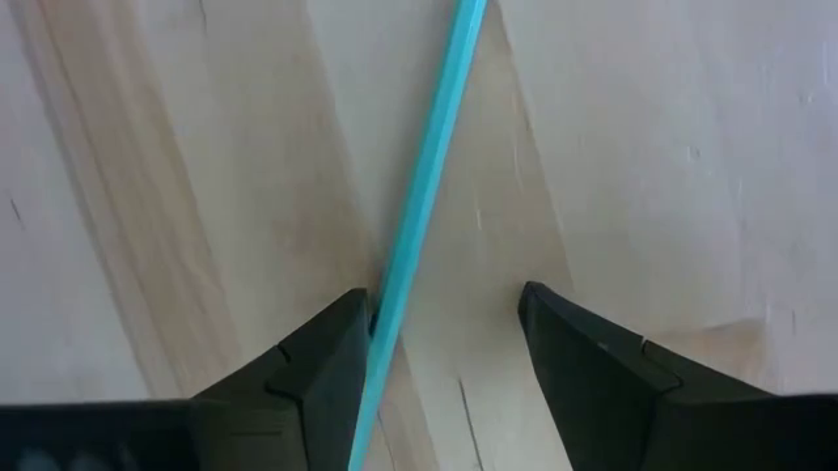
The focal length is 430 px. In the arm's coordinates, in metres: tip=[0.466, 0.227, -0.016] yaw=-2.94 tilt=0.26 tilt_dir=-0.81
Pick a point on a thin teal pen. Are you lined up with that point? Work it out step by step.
Thin teal pen: pixel (417, 208)
Going straight down, the gripper lands at: (457, 304)
Gap right in the picture ≈ -0.008 m
Gap up in the picture ≈ 0.026 m
Picture right, in the arm's axes = (cos(yaw), sin(yaw)) = (cos(-2.94), sin(-2.94)) = (-0.980, -0.200)
Picture up, in the arm's axes = (-sin(yaw), cos(yaw)) = (0.200, -0.980)
Move = gap right × picture right + gap up × picture up = -0.008 × (-0.980, -0.200) + 0.026 × (0.200, -0.980) = (0.013, -0.024) m
Goal = tip + move = (0.466, 0.227) + (0.013, -0.024) = (0.479, 0.203) m
Length of the move = √(0.013² + (-0.024)²) = 0.027 m
Lined up (within 0.02 m)? 0.027 ≥ 0.02, so no
